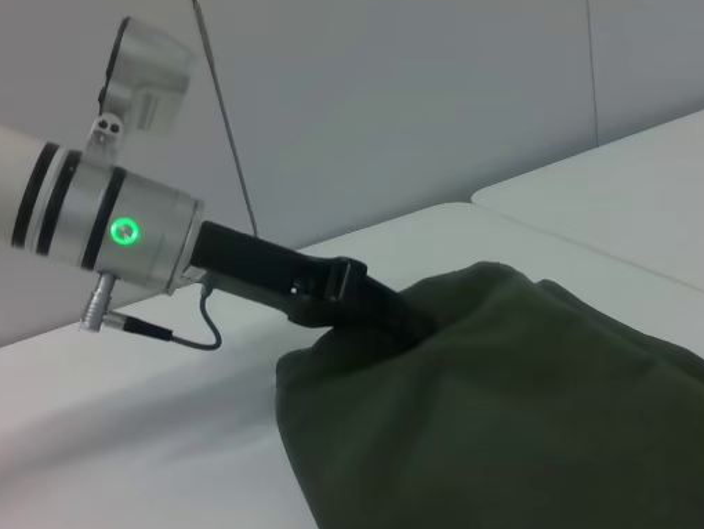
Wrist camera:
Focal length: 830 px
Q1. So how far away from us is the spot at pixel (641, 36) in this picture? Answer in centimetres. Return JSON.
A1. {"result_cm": 88.2}

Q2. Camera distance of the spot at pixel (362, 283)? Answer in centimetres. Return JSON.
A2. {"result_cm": 51.2}

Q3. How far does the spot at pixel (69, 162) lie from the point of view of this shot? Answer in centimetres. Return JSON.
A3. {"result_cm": 44.2}

